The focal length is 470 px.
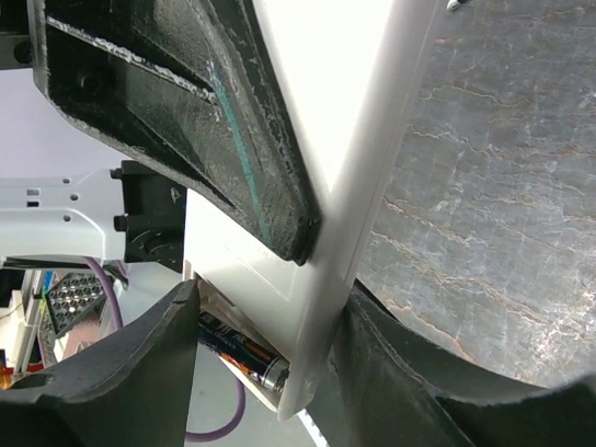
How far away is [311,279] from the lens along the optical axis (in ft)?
0.352

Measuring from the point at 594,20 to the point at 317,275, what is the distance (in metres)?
0.263

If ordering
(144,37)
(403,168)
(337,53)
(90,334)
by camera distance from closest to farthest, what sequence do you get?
(337,53) → (144,37) → (403,168) → (90,334)

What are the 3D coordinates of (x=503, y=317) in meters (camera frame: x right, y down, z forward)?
(0.122, 0.056, 0.289)

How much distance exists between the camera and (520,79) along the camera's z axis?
301 millimetres

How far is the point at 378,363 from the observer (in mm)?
86

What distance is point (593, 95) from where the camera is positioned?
0.883 feet

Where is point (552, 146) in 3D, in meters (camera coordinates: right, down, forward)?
(0.146, -0.044, 0.282)

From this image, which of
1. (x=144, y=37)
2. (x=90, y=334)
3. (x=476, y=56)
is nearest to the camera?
(x=144, y=37)

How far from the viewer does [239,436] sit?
468 mm

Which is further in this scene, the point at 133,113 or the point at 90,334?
the point at 90,334

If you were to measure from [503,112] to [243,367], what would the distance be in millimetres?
249

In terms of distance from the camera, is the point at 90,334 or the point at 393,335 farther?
the point at 90,334

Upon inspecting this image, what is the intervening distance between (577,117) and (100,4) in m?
0.259

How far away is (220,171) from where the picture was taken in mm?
106

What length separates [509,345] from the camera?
0.932ft

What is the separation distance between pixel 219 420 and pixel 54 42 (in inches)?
18.33

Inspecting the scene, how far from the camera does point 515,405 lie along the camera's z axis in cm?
4.4

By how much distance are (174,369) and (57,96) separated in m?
0.076

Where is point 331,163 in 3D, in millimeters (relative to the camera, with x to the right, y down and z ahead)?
(6, -11, 92)

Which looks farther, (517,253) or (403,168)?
(403,168)

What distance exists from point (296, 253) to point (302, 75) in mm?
36

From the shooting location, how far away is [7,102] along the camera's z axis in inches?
22.68
